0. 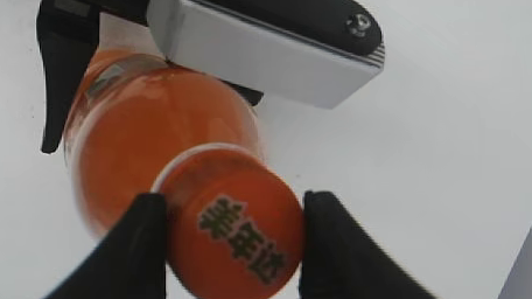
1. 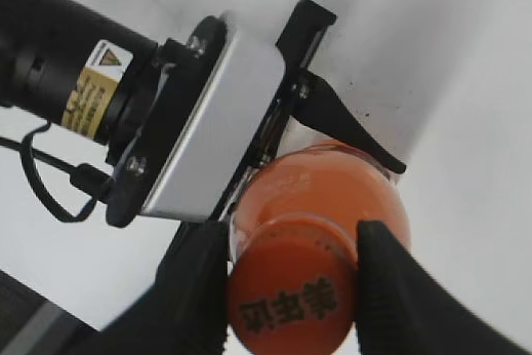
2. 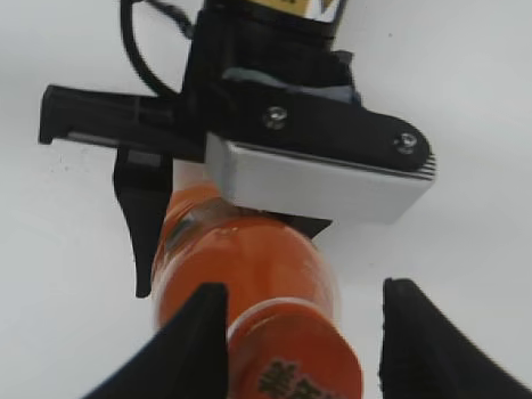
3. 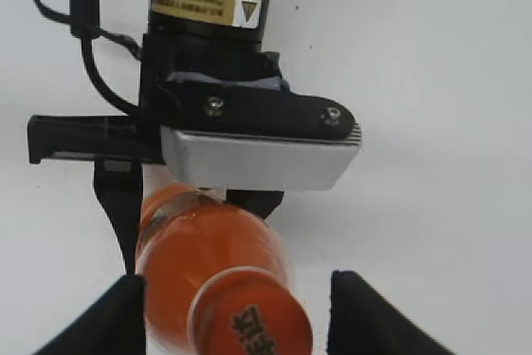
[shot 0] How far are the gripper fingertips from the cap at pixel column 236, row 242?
0.5 inches
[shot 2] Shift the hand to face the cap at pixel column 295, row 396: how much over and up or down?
left by 0.1 inches, then down by 0.5 inches
